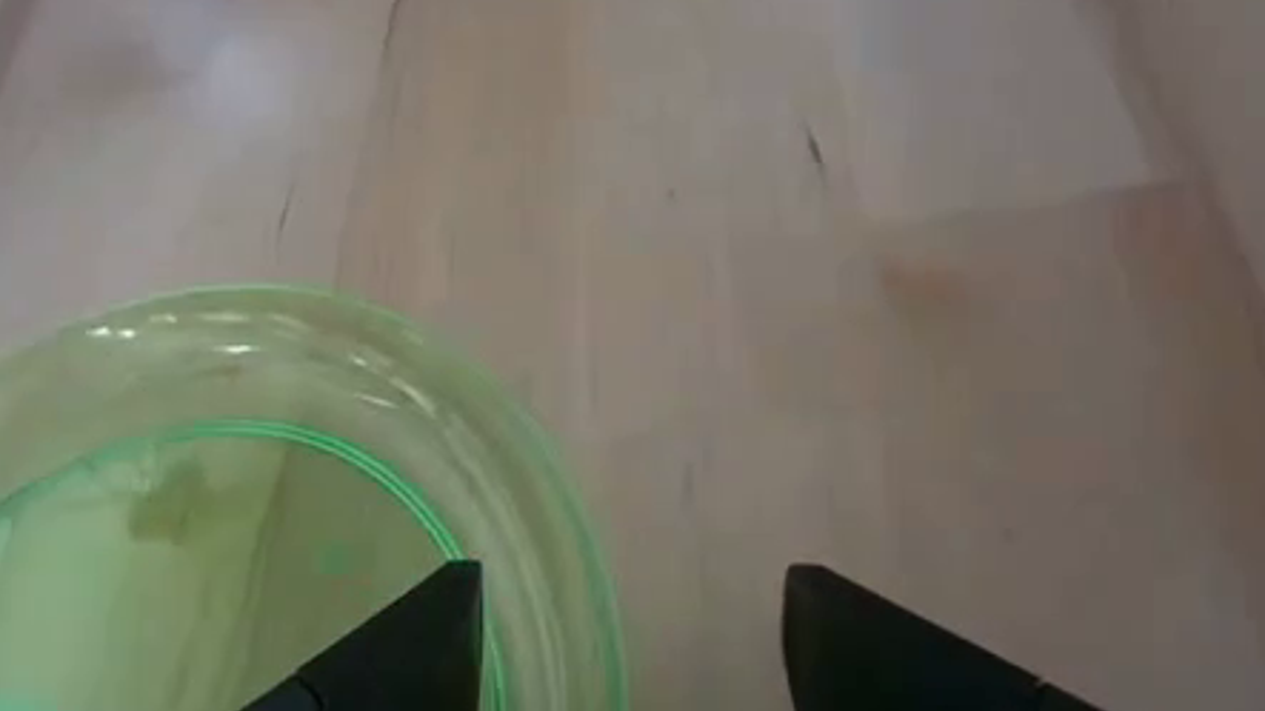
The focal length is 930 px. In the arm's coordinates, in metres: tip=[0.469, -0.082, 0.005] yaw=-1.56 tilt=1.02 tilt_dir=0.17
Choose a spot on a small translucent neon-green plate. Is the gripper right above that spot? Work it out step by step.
Small translucent neon-green plate: pixel (161, 563)
Spot straight below the gripper: (652, 620)
Offset right in the picture ≈ -0.076 m
Offset up in the picture ≈ 0.022 m
Picture right, in the arm's axes = (cos(yaw), sin(yaw)) = (cos(-1.56), sin(-1.56)) = (0.011, -1.000)
Picture up, in the arm's axes = (-sin(yaw), cos(yaw)) = (1.000, 0.011)
Move = offset right × picture right + offset up × picture up = -0.076 × (0.011, -1.000) + 0.022 × (1.000, 0.011) = (0.021, 0.076) m
Goal = tip + move = (0.469, -0.082) + (0.021, 0.076) = (0.490, -0.006) m
Distance to move = √(0.021² + 0.076²) = 0.079 m
Lined up (within 0.02 m)? 0.079 ≥ 0.02, so no
